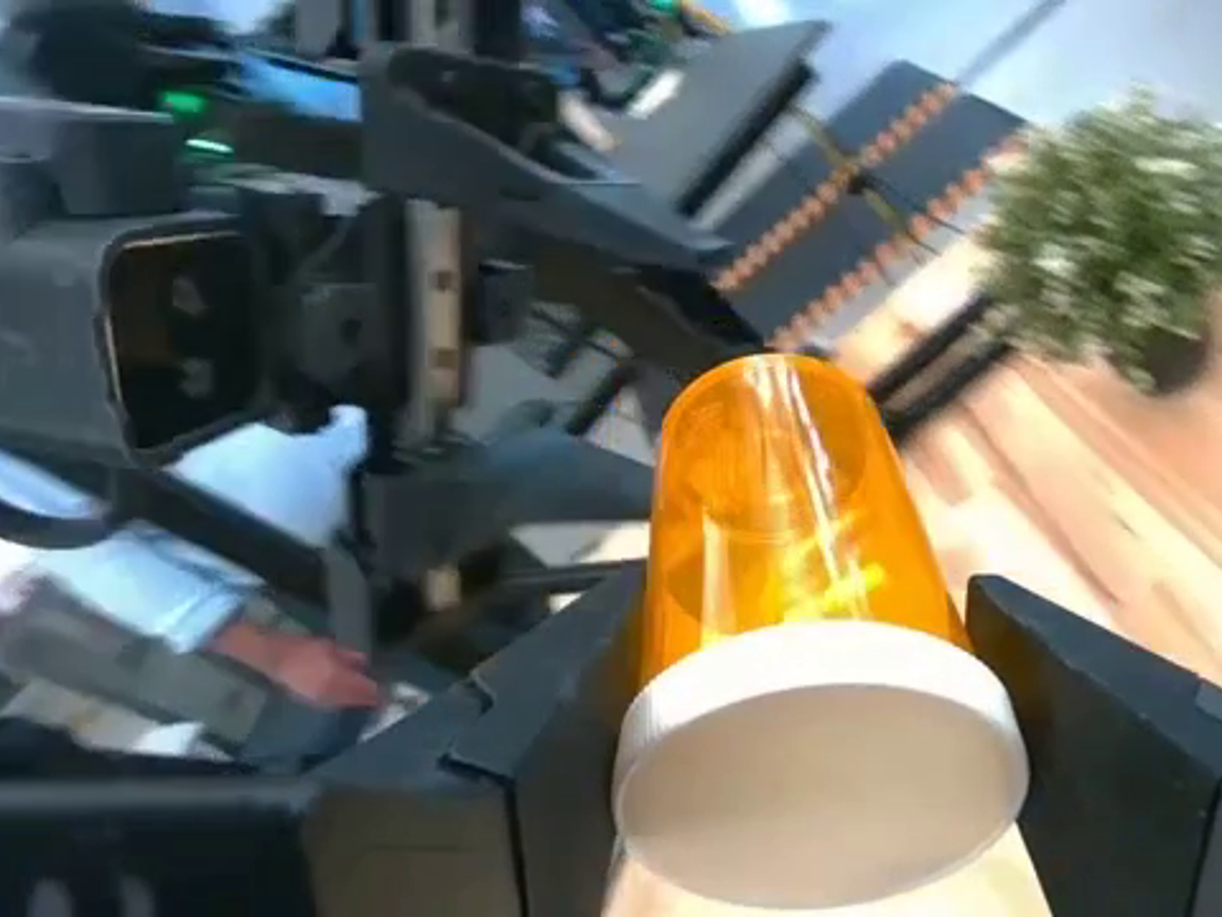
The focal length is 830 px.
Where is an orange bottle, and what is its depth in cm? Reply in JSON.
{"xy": [821, 775], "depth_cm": 8.2}
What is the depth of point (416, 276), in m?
0.202
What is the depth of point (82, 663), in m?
2.000
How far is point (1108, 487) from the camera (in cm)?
60.0
